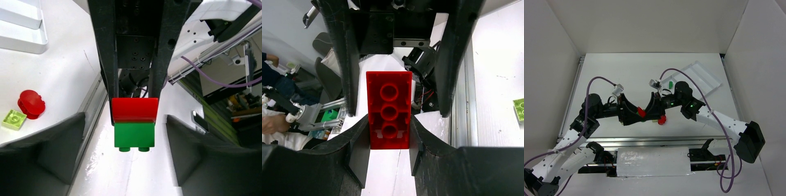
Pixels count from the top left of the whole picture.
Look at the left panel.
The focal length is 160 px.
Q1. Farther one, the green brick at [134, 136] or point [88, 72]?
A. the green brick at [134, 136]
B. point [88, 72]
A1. B

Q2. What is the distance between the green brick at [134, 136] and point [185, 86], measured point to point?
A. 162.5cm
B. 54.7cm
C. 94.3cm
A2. C

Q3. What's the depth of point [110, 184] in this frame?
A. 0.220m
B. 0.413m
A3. B

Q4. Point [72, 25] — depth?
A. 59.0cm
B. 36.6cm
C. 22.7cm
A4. A

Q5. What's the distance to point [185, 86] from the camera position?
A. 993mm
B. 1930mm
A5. A

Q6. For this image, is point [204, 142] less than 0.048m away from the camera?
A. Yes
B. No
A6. B

